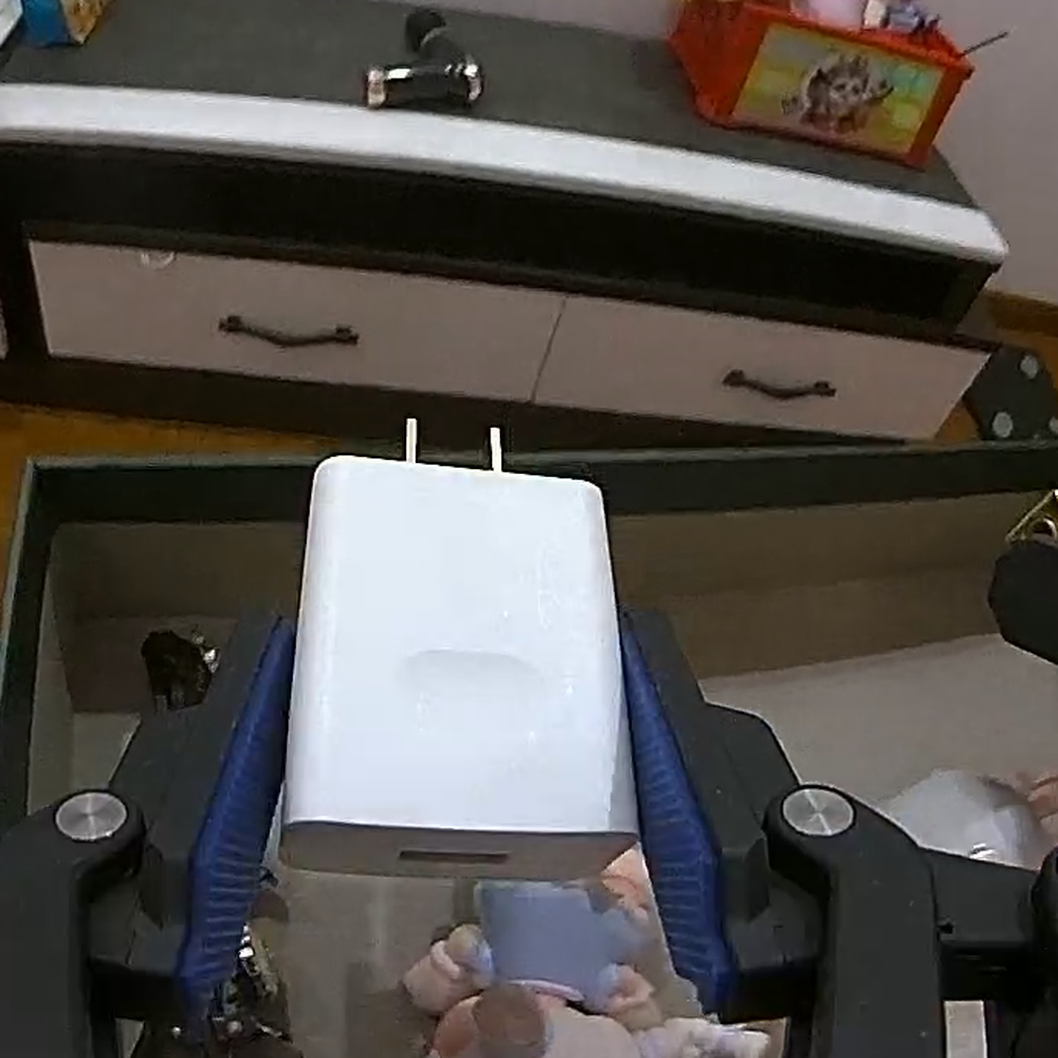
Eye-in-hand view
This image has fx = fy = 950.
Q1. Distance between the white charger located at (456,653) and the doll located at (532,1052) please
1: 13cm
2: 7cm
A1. 2

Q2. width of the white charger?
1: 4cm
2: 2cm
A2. 1

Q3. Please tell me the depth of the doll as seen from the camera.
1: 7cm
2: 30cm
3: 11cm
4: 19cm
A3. 3

